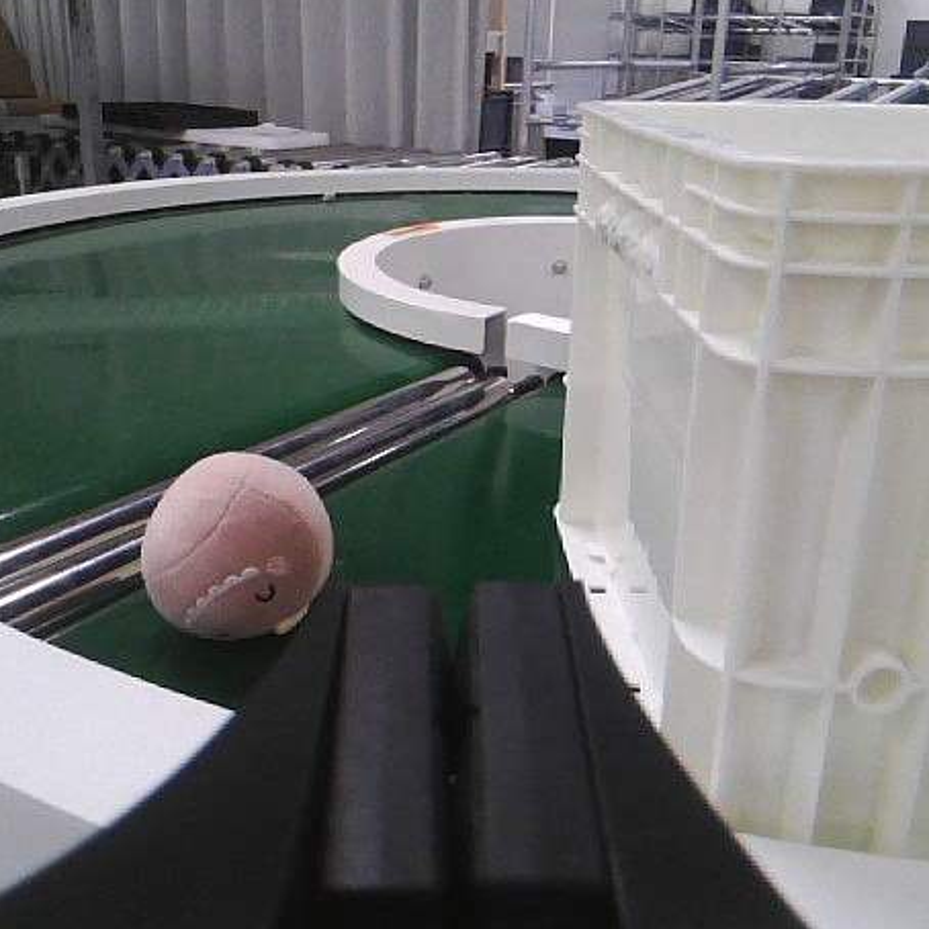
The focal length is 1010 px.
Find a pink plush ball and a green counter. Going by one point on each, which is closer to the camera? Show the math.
Pink plush ball: at (240, 547), depth: about 42.3 cm
Green counter: at (64, 363), depth: about 80.9 cm
Compare the depths: 42.3 < 80.9
Closer: pink plush ball
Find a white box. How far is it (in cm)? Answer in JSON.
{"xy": [842, 463], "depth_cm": 26.8}
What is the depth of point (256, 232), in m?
1.28
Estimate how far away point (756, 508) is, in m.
0.28
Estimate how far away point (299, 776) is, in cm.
8.0
